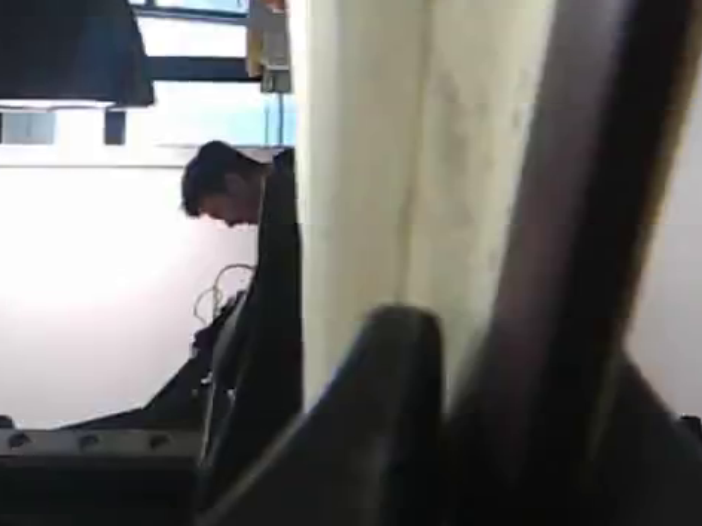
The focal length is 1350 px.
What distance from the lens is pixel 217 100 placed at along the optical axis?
4.63 meters

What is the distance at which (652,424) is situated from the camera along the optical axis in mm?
94

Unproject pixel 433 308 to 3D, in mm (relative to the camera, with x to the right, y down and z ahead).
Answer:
(8, 4, 128)

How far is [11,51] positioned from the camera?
4065 mm

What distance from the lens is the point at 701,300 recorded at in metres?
0.52

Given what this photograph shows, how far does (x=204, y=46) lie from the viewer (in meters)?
4.66

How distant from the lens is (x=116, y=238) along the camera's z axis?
4345 millimetres

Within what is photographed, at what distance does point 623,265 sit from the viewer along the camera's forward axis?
0.08 meters

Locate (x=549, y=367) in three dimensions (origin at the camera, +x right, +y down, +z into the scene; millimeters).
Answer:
(12, 7, 84)

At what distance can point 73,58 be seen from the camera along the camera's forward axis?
4029 mm

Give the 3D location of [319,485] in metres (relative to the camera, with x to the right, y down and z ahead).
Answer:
(-0.002, 0.014, 0.087)

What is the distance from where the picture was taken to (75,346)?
4.26m
